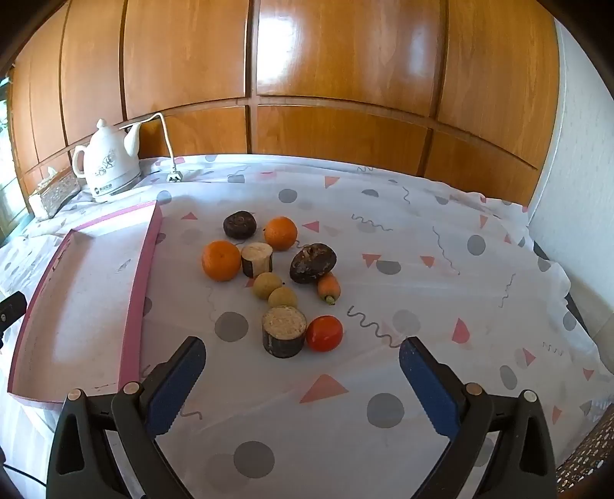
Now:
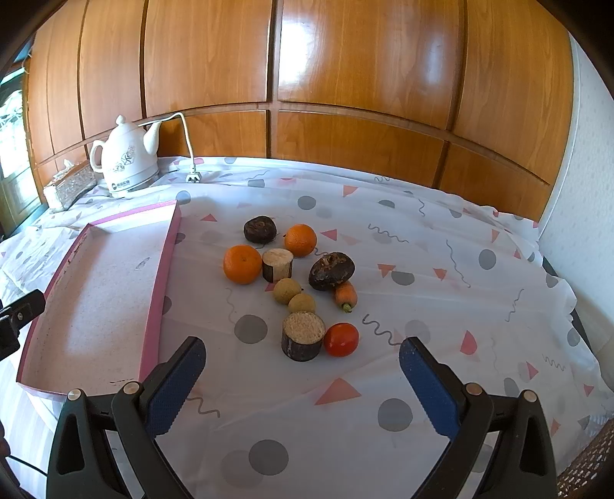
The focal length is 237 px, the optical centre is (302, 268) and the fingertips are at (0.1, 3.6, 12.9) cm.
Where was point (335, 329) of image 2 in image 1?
[318, 323]
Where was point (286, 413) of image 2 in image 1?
[269, 413]
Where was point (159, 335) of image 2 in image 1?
[140, 338]
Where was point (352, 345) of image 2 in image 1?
[337, 339]
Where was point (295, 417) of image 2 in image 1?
[279, 417]
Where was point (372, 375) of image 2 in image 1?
[359, 369]
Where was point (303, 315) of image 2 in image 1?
[283, 310]
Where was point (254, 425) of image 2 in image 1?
[237, 427]
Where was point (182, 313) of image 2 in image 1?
[162, 313]
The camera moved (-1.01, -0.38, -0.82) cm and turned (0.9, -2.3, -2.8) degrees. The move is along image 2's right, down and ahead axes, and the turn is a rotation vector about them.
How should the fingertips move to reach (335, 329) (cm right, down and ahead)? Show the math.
Same point in image 1: (318, 323)
Lens distortion: too large to triangulate
Estimated depth ≈ 18.4 cm
Right of the camera ≈ 2.7 cm
Down from the camera ≈ 4.9 cm
Offset = (right, down, depth) - fingertips = (2.7, 4.9, 18.4) - (0.1, 3.6, 12.9) = (2.6, 1.3, 5.5) cm
Would the fingertips close on that exact spot? no
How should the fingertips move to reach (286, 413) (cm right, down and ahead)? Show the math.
Same point in image 1: (269, 413)
Lens distortion: too large to triangulate
Estimated depth ≈ 14.7 cm
Right of the camera ≈ -1.2 cm
Down from the camera ≈ 10.5 cm
Offset = (right, down, depth) - fingertips = (-1.2, 10.5, 14.7) - (0.1, 3.6, 12.9) = (-1.3, 6.9, 1.8) cm
Would the fingertips close on that exact spot? no
